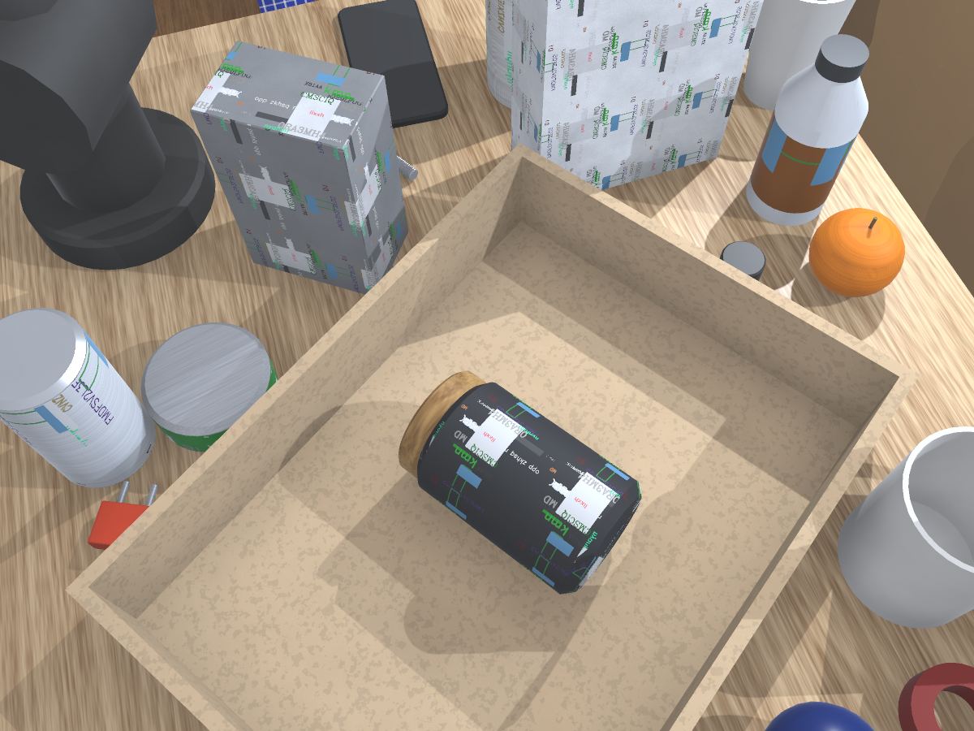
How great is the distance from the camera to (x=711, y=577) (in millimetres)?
550

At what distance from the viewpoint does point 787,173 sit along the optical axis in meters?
0.638

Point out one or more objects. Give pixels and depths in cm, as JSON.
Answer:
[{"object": "phone", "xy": [397, 57], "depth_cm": 76.7}, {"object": "box", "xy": [306, 164], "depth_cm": 54.5}]

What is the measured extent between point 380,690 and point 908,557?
0.302 m

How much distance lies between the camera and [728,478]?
0.581 meters

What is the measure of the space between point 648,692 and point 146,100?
611mm

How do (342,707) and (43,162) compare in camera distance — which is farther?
(43,162)

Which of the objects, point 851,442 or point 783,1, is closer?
point 851,442

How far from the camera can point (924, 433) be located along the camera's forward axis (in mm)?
597

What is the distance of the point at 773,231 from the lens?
68.0 cm

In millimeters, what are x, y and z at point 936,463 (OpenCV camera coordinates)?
(261, 57, 521)

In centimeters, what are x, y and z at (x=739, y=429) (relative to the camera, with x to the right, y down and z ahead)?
(16.8, 4.2, 59.8)

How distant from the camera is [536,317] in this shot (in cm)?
64.3

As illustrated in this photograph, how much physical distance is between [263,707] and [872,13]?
0.959m

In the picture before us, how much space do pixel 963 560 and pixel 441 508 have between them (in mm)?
323

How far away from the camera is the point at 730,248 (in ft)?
1.933

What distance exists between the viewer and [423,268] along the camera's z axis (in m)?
0.595

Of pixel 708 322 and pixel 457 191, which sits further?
pixel 457 191
